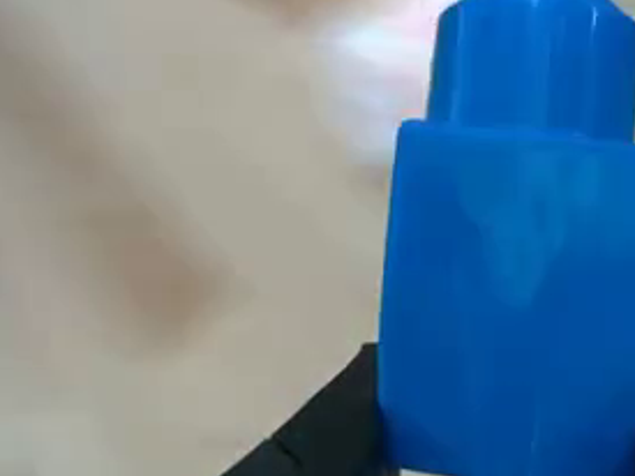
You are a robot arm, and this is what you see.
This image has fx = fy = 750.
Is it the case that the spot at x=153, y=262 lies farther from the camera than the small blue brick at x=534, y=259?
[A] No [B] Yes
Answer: B
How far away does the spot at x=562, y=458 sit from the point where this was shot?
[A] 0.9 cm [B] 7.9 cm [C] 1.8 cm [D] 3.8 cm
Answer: B
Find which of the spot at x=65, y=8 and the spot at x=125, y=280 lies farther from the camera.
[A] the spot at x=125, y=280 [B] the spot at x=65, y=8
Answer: B
